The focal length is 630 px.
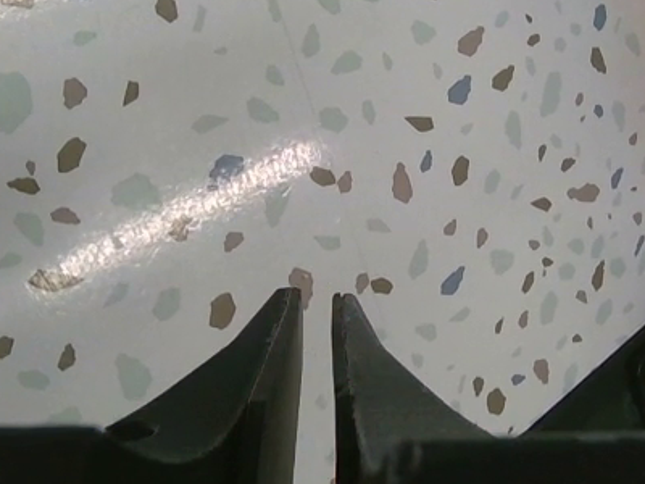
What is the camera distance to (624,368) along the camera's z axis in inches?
17.29

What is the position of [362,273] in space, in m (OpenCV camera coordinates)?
(0.020, 0.015, 0.311)

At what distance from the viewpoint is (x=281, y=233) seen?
0.933 ft

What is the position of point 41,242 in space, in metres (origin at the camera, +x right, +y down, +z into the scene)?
(-0.103, 0.000, 0.235)

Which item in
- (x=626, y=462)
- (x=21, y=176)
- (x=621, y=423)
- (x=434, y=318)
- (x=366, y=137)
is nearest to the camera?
(x=626, y=462)

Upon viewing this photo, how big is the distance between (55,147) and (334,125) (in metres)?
0.119

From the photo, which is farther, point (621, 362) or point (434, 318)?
point (621, 362)

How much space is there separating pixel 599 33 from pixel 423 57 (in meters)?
0.139

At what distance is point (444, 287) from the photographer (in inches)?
13.44

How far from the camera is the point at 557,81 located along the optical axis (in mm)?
356

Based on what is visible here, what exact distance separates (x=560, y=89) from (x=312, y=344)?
20.7 centimetres

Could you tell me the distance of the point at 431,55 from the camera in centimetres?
30.7

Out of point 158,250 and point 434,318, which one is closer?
point 158,250

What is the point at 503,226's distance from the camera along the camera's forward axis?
1.167ft

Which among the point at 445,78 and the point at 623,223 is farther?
the point at 623,223

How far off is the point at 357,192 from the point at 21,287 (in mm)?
148

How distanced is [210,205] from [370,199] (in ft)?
0.266

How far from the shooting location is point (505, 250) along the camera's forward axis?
0.360 meters

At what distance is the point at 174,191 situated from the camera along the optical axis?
0.256 meters

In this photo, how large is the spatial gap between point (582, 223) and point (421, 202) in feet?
0.439

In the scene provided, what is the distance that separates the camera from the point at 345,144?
292mm

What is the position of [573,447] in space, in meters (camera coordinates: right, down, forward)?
(0.013, 0.011, 0.034)

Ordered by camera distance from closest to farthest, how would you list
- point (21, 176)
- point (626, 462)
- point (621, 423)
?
point (626, 462), point (21, 176), point (621, 423)
